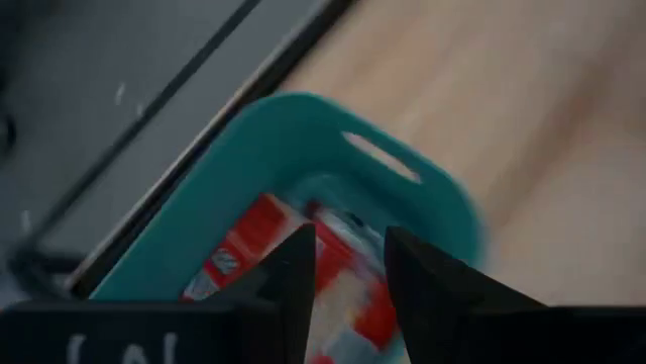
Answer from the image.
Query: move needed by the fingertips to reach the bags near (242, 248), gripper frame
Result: Left 8 centimetres; down 10 centimetres; forward 16 centimetres
